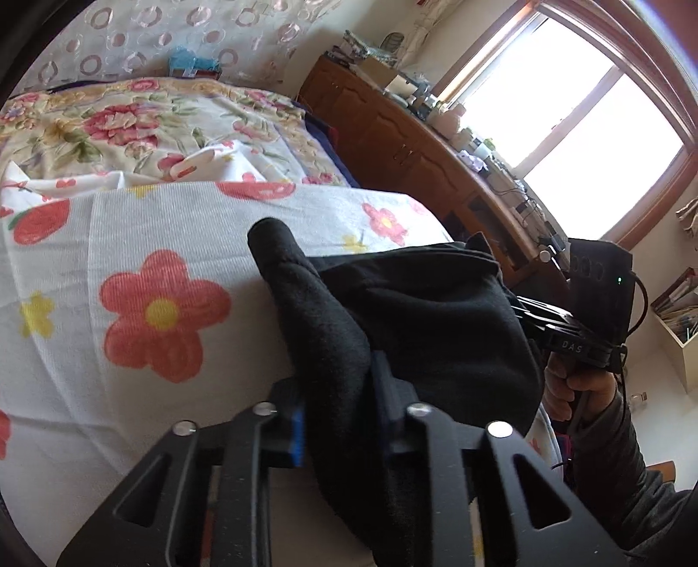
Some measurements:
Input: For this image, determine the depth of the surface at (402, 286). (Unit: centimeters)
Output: 15.8
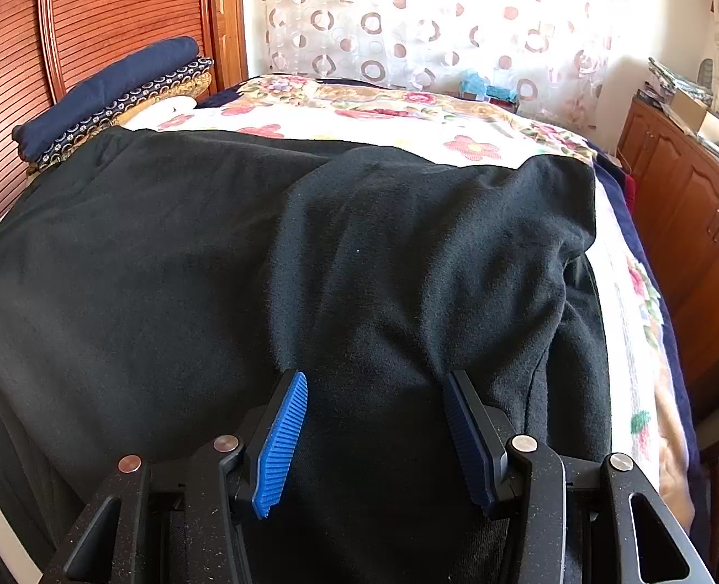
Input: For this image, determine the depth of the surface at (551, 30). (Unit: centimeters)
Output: 117.7
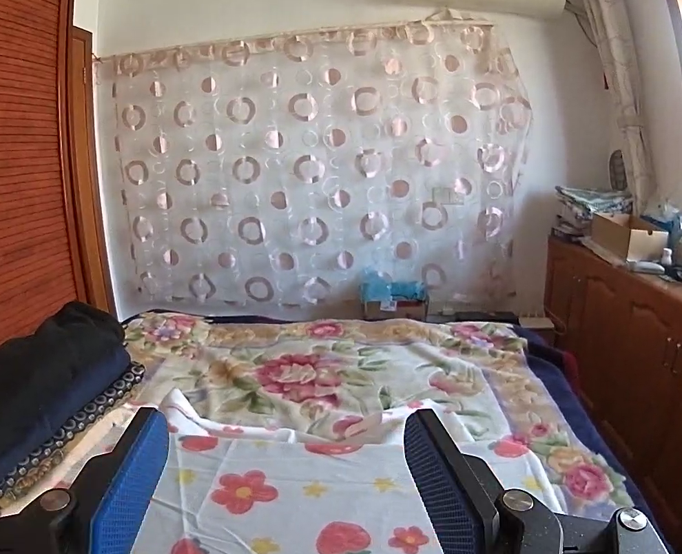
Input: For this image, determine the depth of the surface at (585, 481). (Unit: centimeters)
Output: 76.0
